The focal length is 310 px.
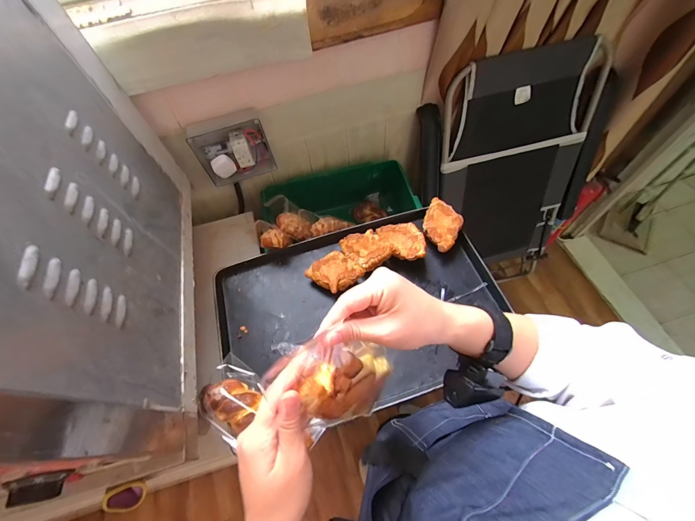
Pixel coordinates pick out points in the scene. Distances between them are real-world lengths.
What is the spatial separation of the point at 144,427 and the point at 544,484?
0.71m

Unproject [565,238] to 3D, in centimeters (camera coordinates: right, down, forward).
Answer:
(111.3, -11.0, 155.5)

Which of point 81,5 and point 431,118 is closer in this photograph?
point 81,5

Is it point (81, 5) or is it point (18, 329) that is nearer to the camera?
point (18, 329)

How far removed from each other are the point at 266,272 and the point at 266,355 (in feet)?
0.64

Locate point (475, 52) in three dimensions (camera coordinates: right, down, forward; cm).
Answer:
(29.4, -48.1, 70.4)

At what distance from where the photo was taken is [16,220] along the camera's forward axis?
0.29m

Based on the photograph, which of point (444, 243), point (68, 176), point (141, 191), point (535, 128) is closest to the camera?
point (68, 176)

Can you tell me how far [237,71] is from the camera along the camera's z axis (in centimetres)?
63.5

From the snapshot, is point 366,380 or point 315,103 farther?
point 315,103

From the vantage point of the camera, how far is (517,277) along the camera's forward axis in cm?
143.2

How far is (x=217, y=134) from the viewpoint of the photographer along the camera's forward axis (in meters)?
0.73

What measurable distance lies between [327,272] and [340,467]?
95.9 centimetres

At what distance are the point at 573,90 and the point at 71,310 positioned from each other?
1148 millimetres

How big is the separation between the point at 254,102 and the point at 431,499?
2.550 ft

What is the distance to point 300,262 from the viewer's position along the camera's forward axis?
29.26 inches

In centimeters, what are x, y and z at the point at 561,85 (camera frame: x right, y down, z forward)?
(56.6, -46.2, 80.6)

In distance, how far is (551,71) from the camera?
82.3cm

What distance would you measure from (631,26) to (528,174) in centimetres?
38.4

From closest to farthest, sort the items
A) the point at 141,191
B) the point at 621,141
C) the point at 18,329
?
the point at 18,329 → the point at 141,191 → the point at 621,141

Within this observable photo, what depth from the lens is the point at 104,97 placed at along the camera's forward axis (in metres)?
0.49

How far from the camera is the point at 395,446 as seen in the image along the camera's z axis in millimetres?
414

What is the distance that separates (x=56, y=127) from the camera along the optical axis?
37.9 cm
